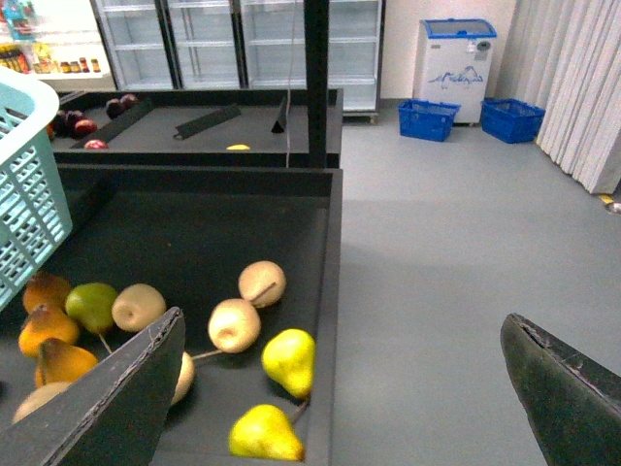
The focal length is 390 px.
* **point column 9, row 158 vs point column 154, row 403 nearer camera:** point column 154, row 403
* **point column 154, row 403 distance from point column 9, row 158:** 34.8 cm
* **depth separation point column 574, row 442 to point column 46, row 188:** 33.3 cm
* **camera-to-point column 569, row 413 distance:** 7.7 cm
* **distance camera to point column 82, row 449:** 6.2 cm
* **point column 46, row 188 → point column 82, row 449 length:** 43.3 cm
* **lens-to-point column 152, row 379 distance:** 8.1 cm
